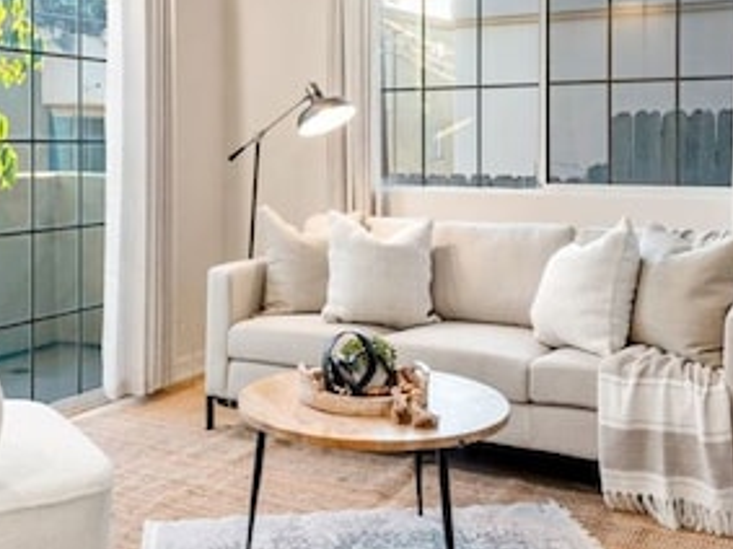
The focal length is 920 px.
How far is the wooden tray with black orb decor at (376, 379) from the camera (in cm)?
250.0
